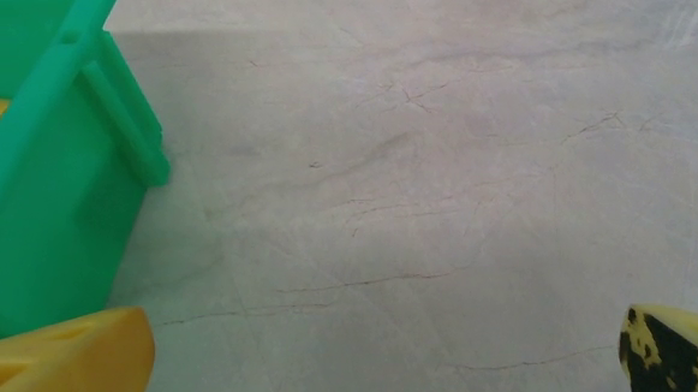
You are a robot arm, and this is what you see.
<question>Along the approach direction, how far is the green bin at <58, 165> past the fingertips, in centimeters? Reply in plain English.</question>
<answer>The forward distance from the fingertips along the tool axis to the green bin at <58, 165> is 5.4 centimeters.</answer>
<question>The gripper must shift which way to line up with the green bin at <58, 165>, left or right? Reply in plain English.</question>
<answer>With respect to the fingers, the green bin at <58, 165> is located on the left.</answer>
